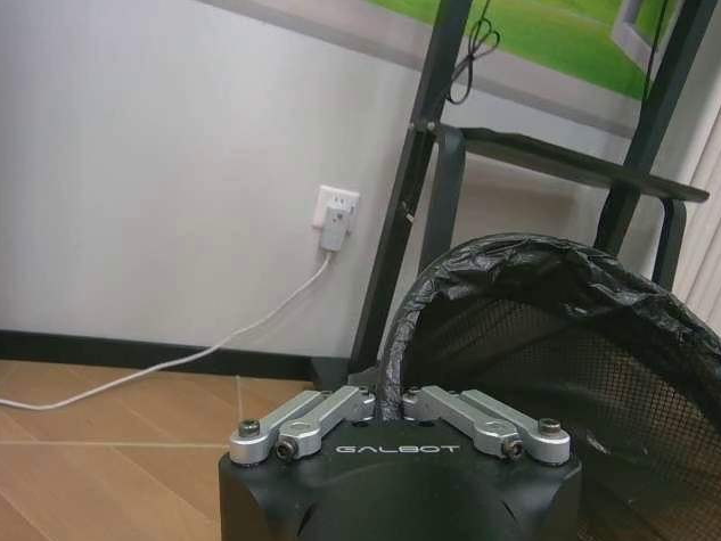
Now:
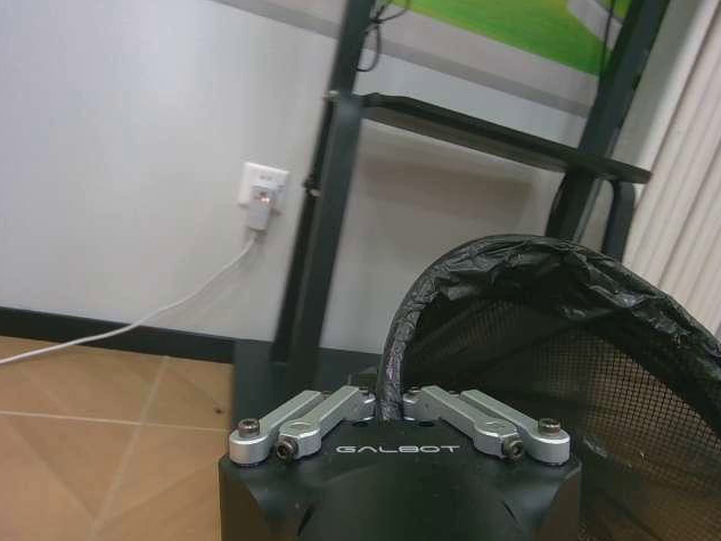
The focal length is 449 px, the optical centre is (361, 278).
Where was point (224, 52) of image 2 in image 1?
[306, 83]
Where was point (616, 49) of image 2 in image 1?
[657, 79]
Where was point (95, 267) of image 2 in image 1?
[174, 292]
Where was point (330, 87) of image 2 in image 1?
[417, 117]
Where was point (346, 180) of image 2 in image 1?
[454, 210]
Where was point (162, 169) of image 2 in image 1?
[243, 195]
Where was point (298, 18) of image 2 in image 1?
[375, 50]
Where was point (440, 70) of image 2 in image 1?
[499, 96]
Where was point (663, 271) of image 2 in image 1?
[695, 276]
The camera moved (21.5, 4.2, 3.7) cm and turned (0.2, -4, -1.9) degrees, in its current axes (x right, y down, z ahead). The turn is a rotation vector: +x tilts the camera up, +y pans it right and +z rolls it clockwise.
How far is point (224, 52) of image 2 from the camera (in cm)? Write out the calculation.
In image 1: (306, 83)
Lens distortion: small
Without the rotation = (306, 83) rotated by (-0.2, 4, 1.9) degrees = (344, 85)
Parallax in x = 344 - 224 = 120 px
Pixels from centre = 344 - 361 = -17 px
Depth = (focal length · move right - pixels from centre · move ahead) / parallax = (449 · 21.5 - (-17) · 3.7) / 120 = (9653.5 - (-62.9)) / 120 = 9716.4 / 120 = 81.0 cm
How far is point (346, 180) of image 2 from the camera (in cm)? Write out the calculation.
In image 1: (454, 210)
Lens distortion: small
Without the rotation = (454, 210) rotated by (-0.2, 4, 1.9) degrees = (489, 214)
Parallax in x = 489 - 346 = 143 px
Pixels from centre = 489 - 361 = 128 px
Depth = (focal length · move right - pixels from centre · move ahead) / parallax = (449 · 21.5 - 128 · 3.7) / 143 = (9653.5 - 473.6) / 143 = 9179.9 / 143 = 64.2 cm
